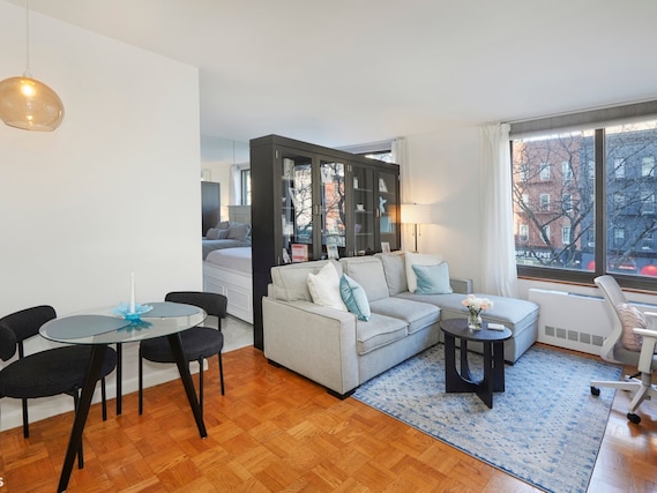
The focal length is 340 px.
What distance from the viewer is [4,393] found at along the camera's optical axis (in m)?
1.71

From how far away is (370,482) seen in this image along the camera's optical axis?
70.5 inches

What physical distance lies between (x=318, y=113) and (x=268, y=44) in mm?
1650

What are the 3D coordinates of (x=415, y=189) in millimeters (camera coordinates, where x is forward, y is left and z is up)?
(5100, -1272, 834)

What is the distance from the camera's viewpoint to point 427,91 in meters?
3.34

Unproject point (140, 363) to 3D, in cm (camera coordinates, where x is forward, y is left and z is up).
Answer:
(245, 136, -84)

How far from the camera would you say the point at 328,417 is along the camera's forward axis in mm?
2385

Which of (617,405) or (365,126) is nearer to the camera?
(617,405)

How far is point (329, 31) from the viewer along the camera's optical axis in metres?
2.26

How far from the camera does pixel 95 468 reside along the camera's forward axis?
1.84 m

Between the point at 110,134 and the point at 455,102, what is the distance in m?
3.20

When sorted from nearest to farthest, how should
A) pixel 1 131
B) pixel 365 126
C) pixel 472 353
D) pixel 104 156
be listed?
pixel 1 131
pixel 104 156
pixel 472 353
pixel 365 126

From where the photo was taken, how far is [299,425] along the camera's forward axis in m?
2.28

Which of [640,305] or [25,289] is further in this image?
[640,305]

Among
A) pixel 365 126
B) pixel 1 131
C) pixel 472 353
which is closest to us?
pixel 1 131

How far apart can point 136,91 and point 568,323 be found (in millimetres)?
4579

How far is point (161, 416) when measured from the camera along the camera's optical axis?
7.75ft

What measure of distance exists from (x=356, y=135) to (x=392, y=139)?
584 millimetres

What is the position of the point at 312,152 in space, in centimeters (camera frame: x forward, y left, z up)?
(382, 18, 104)

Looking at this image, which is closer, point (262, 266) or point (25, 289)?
point (25, 289)

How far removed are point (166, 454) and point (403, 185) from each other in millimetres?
4364

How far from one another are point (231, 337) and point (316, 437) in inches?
82.0

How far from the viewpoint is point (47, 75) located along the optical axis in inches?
86.1
